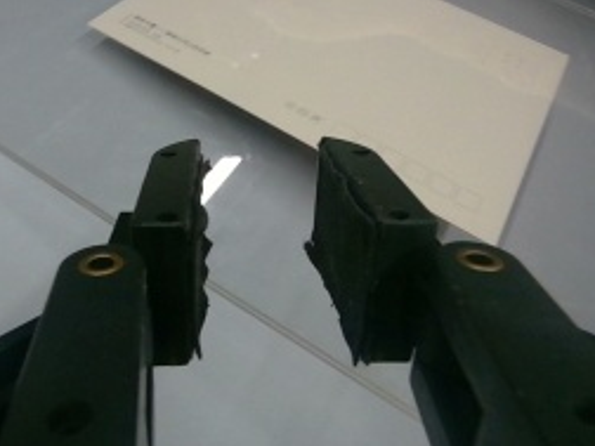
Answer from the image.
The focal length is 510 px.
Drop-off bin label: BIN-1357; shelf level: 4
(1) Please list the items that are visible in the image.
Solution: Two dark gripper fingers, a pale envelope, a grey surface
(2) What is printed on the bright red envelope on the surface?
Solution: The envelope is cream-coloured, not red.
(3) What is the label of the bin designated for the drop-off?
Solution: BIN-1357
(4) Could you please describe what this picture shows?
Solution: The picture shows two dark gripper fingers with ragged inner pads above a smooth grey surface, on which a pale envelope with faint printing is lying.
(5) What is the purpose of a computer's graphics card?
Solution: A graphics card processes and renders images for output to a display.
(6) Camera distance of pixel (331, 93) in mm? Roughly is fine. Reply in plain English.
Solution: About 241mm from the camera.
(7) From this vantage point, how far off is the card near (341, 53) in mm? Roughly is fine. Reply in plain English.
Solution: Somewhere near 258mm.
